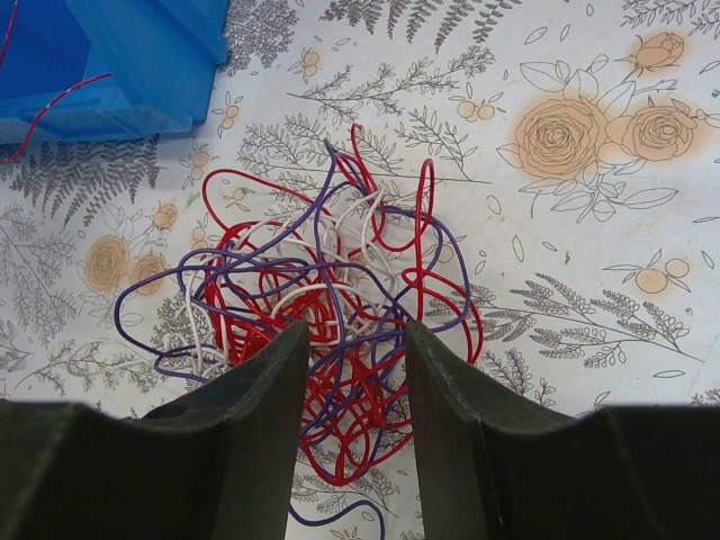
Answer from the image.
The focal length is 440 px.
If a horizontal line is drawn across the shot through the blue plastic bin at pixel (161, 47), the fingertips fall below it.
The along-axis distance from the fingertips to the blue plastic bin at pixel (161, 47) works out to 17 cm.
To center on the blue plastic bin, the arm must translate left.
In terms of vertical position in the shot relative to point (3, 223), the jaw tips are further down.
